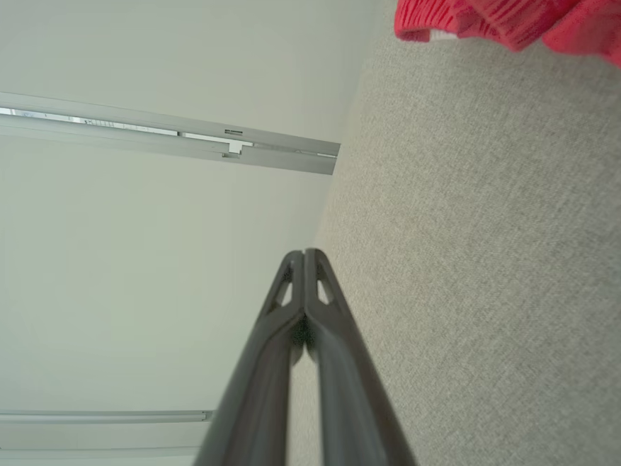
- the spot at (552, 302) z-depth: 14 cm
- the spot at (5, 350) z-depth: 93 cm
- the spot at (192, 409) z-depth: 121 cm
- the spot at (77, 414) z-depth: 114 cm
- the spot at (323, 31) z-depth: 62 cm
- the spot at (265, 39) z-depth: 61 cm
